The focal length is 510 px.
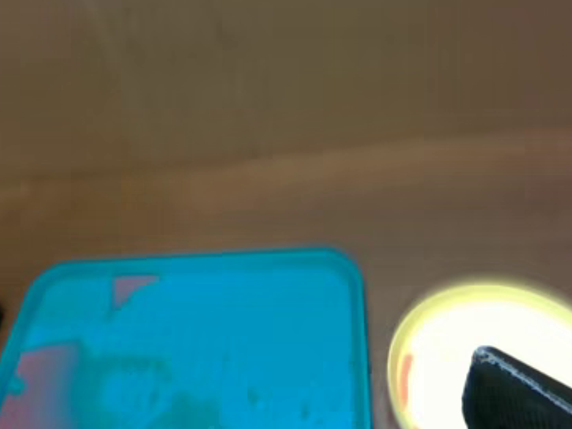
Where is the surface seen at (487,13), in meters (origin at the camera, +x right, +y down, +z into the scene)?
(0.203, -0.205, 0.539)

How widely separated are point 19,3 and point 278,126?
0.346 metres

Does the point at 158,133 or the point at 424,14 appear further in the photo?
the point at 158,133

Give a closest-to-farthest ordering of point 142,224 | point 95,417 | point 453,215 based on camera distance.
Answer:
point 95,417
point 453,215
point 142,224

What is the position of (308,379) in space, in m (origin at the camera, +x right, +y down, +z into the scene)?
(0.019, 0.157, 0.504)

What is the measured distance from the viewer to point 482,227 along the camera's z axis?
577 millimetres

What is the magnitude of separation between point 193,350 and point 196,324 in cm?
3.1

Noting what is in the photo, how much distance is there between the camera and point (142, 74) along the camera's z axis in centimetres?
61.3

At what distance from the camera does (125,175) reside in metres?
0.745

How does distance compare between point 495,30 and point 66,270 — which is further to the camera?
point 66,270

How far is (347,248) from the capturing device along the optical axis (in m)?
0.592

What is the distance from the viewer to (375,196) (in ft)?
2.066

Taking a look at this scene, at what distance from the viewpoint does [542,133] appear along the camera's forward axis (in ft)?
2.102

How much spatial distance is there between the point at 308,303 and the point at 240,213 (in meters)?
0.160

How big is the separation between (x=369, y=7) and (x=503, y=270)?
0.299 metres

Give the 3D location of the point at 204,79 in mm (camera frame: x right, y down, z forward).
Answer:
(-102, -166, 616)

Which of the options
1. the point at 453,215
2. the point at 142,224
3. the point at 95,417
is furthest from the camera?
the point at 142,224

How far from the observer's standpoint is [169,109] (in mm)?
654

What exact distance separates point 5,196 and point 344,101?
21.65 inches

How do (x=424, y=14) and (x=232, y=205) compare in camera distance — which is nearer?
(x=424, y=14)

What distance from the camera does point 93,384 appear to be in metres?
0.539

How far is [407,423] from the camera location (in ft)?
1.471

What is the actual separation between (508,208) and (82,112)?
537 millimetres
